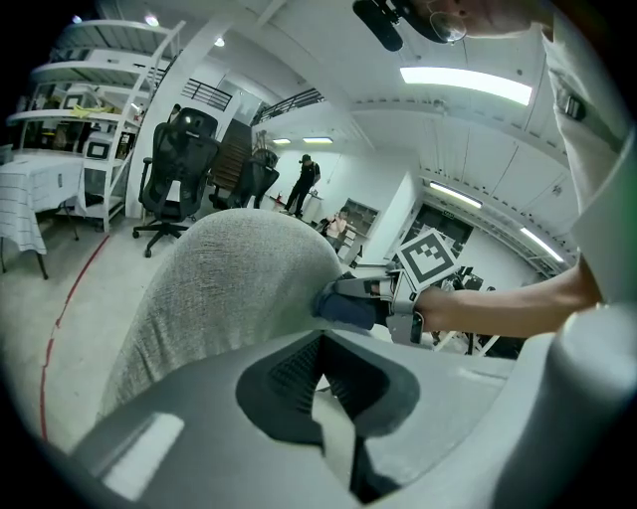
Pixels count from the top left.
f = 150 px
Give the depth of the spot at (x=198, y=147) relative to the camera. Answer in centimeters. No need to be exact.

74

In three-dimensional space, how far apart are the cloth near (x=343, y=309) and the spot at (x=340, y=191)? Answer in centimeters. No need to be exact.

370

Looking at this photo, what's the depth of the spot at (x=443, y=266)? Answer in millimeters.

158

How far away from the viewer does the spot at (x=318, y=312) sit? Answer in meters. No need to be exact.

0.29

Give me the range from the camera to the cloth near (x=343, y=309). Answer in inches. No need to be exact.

10

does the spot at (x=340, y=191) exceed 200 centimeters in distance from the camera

Yes

